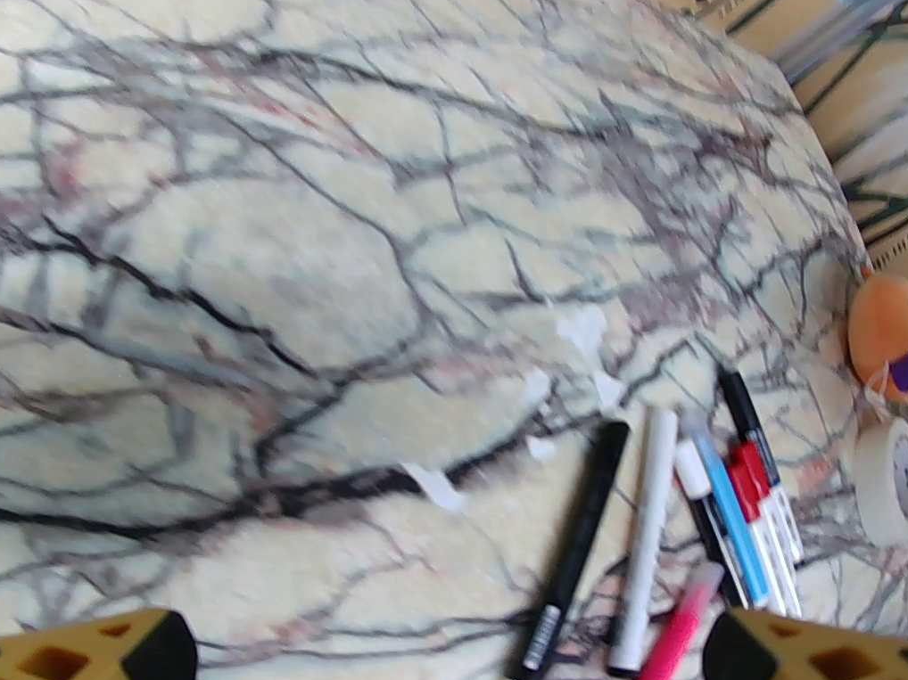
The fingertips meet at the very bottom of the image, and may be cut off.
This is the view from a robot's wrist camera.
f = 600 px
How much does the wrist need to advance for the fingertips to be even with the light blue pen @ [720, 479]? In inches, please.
6.9 inches ahead.

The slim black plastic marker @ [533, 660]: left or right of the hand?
Right!

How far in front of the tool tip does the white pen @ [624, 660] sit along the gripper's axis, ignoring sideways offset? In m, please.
0.089 metres along the approach axis.

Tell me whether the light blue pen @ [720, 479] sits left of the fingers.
no

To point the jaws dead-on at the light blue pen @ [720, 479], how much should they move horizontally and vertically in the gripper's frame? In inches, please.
The alignment correction needed for the light blue pen @ [720, 479] in the gripper's frame is 6.5 inches to the right and 4.7 inches down.

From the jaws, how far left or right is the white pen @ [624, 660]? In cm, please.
9.1 centimetres to the right to line up with the white pen @ [624, 660].

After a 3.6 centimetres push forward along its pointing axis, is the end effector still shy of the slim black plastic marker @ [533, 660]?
yes

